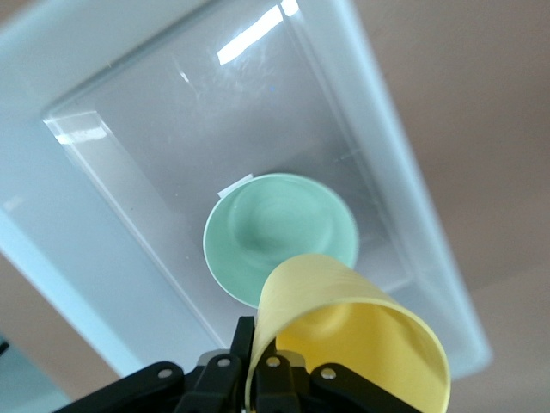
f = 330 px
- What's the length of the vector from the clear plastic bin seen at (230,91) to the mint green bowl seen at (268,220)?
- 11.2 cm
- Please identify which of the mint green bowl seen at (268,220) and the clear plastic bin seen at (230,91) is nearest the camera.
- The clear plastic bin
